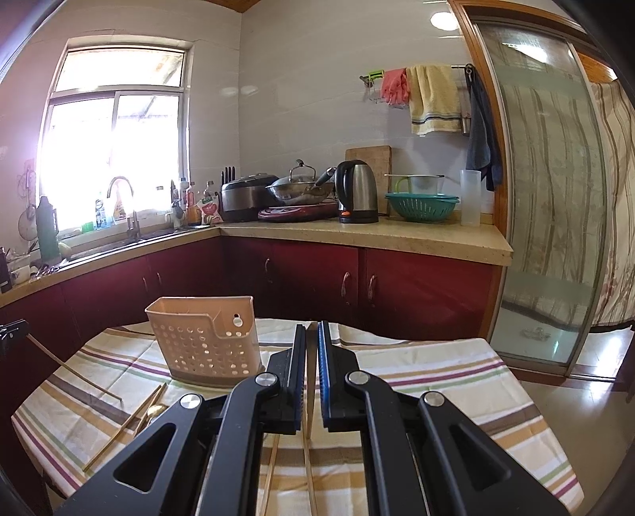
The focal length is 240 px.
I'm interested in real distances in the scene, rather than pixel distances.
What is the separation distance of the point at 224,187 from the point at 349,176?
72.2 centimetres

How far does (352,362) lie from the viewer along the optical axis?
94 millimetres

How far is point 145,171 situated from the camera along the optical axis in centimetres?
125.4

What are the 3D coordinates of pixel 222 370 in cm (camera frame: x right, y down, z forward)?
(-14.4, 16.2, 35.9)

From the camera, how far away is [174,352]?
0.35 metres

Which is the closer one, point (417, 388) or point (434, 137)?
point (417, 388)

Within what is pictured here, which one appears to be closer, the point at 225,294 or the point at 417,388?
the point at 417,388

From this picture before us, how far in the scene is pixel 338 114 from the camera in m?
1.14

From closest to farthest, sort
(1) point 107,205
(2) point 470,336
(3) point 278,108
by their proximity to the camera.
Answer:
(2) point 470,336 → (1) point 107,205 → (3) point 278,108

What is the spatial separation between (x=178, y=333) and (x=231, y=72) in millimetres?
2129

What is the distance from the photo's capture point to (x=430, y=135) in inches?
35.33

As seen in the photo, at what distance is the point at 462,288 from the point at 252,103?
6.045 feet

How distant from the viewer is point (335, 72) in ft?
3.45

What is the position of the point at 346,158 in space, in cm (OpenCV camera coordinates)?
(19.3, -60.2, 118.0)

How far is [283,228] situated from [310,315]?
1.045 ft

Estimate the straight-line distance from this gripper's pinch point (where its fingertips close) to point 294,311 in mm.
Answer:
787

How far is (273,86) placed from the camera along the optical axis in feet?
4.39

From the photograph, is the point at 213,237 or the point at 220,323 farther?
the point at 213,237

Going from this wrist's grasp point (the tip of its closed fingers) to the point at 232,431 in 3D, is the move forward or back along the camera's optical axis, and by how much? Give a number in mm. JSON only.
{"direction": "back", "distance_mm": 75}

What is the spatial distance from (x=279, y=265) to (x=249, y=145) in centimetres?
124.1

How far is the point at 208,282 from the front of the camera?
107.4cm

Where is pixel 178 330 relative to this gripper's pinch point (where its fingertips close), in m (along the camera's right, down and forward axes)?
(-0.208, 0.056, 0.205)

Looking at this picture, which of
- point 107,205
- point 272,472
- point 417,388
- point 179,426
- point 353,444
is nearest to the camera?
point 179,426

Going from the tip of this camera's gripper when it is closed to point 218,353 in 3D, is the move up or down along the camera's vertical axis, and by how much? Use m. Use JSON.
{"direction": "down", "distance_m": 0.092}

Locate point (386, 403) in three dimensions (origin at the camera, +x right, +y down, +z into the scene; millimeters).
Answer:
(23, 40, 65)

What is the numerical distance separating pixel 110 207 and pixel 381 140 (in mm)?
1570

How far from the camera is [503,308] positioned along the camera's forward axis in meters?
1.08
